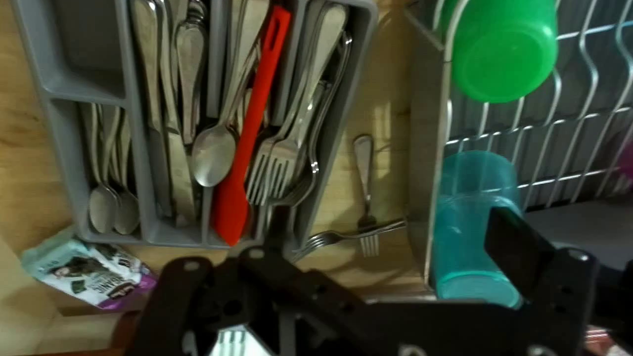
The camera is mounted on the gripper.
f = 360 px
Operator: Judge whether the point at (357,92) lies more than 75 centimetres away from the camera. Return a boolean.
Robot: False
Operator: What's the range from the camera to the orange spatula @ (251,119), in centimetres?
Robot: It's about 34.7 centimetres away.
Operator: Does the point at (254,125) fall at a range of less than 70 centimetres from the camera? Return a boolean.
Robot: True
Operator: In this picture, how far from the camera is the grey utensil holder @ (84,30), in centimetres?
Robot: Somewhere near 29.9 centimetres.
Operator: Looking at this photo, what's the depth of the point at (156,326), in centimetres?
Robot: Depth: 8.4 centimetres.
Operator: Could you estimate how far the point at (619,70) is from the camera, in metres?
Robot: The point at (619,70) sits about 0.336 metres away.
